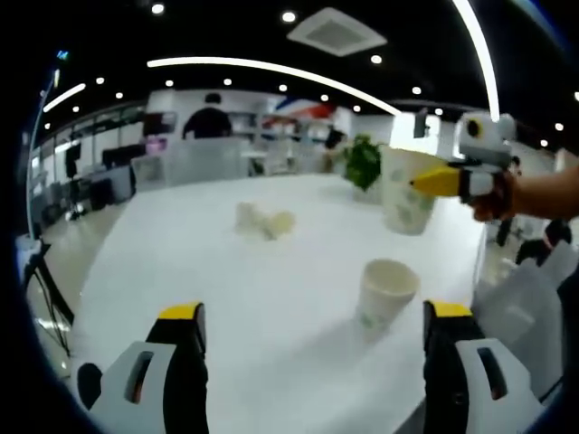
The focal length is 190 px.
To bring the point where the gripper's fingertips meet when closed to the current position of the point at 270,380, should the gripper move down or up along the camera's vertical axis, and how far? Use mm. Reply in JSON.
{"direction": "down", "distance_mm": 128}

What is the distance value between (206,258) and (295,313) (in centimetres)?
22.4

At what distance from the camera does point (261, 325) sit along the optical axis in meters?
0.236

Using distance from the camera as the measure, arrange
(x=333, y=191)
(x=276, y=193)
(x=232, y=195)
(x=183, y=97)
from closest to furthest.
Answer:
(x=232, y=195), (x=276, y=193), (x=333, y=191), (x=183, y=97)

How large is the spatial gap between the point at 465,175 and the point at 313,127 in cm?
636.8

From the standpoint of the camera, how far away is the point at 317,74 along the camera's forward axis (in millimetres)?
3628

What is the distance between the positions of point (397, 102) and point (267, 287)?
585.7cm

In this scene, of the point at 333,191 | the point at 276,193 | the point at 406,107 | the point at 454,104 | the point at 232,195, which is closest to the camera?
the point at 232,195

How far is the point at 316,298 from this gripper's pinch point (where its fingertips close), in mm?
189

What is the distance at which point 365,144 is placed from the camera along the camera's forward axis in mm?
783

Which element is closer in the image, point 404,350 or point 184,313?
point 184,313

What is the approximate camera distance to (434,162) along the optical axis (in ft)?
0.461

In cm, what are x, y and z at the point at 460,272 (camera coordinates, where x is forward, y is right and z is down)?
(37.5, 39.2, 13.0)

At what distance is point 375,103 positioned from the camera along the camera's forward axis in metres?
4.564

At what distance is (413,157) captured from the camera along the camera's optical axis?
0.144 meters

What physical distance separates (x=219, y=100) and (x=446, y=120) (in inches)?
220.26

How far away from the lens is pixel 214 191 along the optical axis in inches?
32.31

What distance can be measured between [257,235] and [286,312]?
254 mm

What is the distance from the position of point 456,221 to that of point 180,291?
3.551 feet

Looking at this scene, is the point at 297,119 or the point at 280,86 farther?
the point at 297,119

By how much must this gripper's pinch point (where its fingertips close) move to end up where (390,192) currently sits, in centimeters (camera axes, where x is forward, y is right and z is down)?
(4.9, 8.0, -8.0)

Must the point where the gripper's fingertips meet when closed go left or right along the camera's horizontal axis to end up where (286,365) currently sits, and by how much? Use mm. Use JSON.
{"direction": "left", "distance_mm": 25}

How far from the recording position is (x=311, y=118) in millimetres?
5575

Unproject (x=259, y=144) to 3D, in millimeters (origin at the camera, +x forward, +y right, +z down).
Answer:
(4977, -1415, -2193)

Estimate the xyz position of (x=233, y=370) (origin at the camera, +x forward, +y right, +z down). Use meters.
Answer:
(0.163, -0.089, 0.173)

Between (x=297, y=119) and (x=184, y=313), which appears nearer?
(x=184, y=313)

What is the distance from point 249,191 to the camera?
2.813 ft
